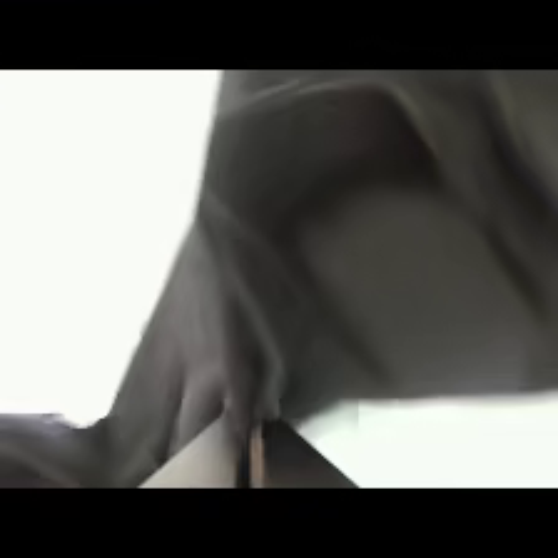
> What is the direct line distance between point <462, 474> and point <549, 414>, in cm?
It comes to 5.8 cm.
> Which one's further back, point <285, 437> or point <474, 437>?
It would be point <474, 437>.
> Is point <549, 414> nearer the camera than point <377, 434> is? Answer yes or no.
Yes.
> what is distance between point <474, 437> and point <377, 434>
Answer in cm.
It comes to 5.4 cm.
